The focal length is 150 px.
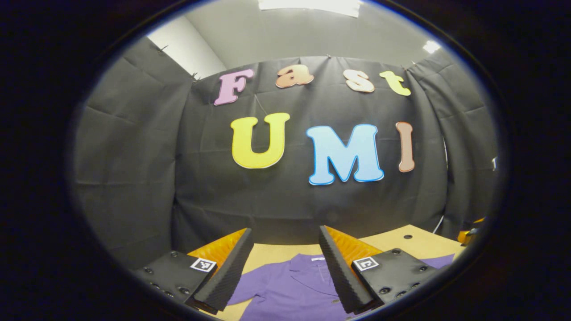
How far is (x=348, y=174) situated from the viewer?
2.172 ft

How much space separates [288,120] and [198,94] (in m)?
0.930

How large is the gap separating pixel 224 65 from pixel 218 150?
9.367ft

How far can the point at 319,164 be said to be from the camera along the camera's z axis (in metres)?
0.705

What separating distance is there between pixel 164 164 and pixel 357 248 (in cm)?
120.2

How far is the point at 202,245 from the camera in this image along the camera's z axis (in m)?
0.783

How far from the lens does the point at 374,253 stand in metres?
0.071

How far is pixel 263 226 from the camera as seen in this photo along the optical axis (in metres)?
0.715

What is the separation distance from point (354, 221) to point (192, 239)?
117.0 centimetres

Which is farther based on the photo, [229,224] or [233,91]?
[233,91]

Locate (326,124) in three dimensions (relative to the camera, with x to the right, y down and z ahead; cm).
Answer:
(22.5, -24.6, 73.0)

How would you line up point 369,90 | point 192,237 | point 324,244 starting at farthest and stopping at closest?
point 192,237, point 369,90, point 324,244

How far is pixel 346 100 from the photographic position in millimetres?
719

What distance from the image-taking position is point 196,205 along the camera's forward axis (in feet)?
2.643

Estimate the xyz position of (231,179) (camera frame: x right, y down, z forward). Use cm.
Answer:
(-31.6, 10.1, 78.3)

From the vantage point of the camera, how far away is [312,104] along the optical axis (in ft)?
2.524

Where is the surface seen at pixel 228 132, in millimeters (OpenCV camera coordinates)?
(-365, -225, 836)

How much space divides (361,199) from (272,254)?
0.542 metres

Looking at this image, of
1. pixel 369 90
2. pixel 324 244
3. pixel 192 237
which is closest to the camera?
pixel 324 244

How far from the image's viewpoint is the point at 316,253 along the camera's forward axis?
54.7 centimetres

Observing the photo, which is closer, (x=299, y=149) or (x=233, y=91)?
(x=299, y=149)

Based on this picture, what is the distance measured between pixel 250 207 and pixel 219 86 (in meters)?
1.081
